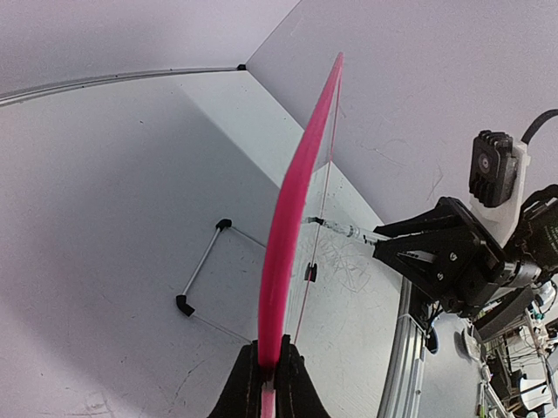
Depth estimate for point (244, 374), please.
Answer: 2.8 in
how far between point (244, 374) and point (23, 114)
Answer: 16.6 in
How far into the scene is point (407, 396), counting from the camera?
Answer: 16.9 in
Which has more distance from the camera: point (358, 182) or point (251, 236)?
Answer: point (358, 182)
Distance of point (370, 14) from the lens?
Answer: 25.0 in
Depth to point (364, 88), please.
Answer: 28.5 in
